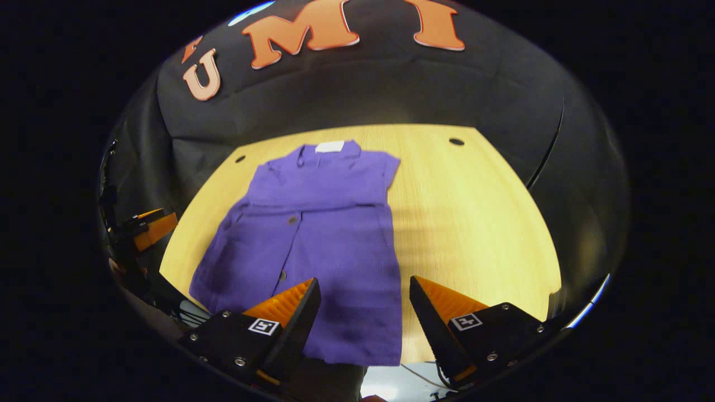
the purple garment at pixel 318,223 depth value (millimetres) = 307
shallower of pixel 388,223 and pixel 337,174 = pixel 388,223
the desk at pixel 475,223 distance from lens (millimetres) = 281
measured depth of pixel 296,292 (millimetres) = 120
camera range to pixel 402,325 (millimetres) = 184
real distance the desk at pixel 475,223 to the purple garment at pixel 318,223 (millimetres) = 282
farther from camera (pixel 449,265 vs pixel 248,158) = pixel 248,158
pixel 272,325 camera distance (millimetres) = 67
